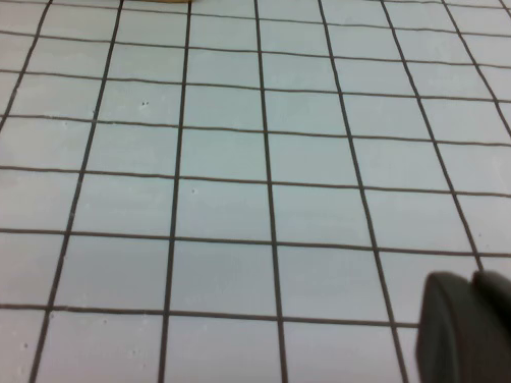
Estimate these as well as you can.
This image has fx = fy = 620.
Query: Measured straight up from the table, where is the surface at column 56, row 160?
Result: 0.0 cm.
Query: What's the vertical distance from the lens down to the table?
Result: 22.8 cm.
